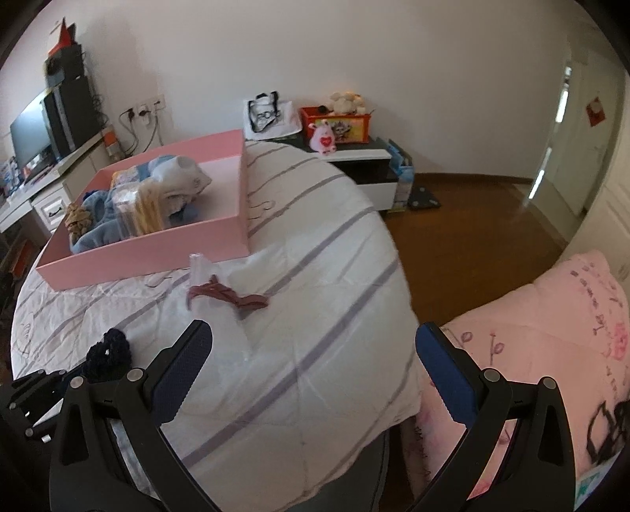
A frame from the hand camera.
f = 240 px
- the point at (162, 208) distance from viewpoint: 20 cm.
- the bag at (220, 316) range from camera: 16 cm.
